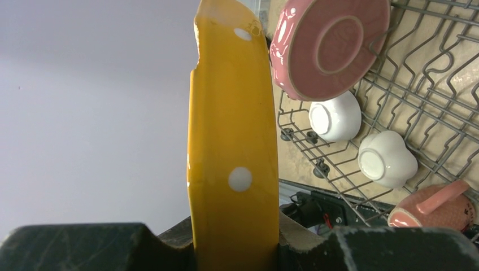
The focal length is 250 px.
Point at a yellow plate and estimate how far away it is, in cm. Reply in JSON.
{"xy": [231, 125], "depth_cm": 6.6}
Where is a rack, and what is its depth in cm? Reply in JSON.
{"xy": [414, 93], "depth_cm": 35.0}
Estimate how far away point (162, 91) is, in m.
0.812
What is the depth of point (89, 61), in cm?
74.5
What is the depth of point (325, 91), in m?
0.376
